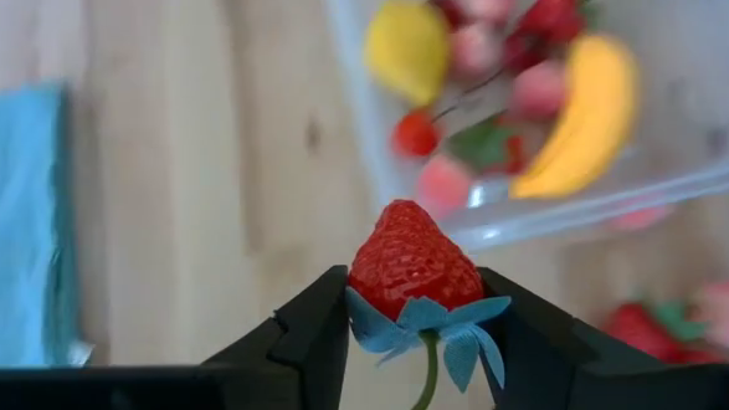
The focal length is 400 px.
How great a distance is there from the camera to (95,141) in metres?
0.290

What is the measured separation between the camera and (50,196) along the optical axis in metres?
0.273

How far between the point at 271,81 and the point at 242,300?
15.2cm

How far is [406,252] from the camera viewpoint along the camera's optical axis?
9.3 centimetres

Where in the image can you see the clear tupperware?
(568,210)

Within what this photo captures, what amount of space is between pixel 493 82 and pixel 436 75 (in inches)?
1.74

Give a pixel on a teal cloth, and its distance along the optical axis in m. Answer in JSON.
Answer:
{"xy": [16, 223], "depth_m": 0.275}

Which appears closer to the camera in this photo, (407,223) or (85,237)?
(407,223)

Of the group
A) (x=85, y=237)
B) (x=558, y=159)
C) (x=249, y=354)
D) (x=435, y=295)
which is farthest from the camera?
(x=85, y=237)

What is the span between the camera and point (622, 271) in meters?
0.222

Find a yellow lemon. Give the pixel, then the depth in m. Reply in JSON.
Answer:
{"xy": [409, 47], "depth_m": 0.226}

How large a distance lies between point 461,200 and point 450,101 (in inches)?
2.58

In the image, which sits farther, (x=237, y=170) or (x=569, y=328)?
(x=237, y=170)

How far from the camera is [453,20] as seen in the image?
0.240 m

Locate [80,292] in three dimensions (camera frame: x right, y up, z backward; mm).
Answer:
(-185, -57, -262)

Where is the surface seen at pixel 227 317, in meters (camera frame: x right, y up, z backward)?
(-0.086, -0.071, -0.253)

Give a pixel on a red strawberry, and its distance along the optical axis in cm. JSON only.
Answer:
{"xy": [414, 262], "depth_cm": 9.1}

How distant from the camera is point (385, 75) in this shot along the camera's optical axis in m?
0.232

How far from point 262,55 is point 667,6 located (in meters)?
0.265

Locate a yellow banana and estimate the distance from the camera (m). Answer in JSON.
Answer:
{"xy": [588, 111], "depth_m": 0.219}

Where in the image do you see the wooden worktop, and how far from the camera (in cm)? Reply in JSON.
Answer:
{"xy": [195, 173], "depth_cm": 27.7}

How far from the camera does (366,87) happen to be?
276 millimetres

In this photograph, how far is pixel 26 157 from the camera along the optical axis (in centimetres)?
28.4
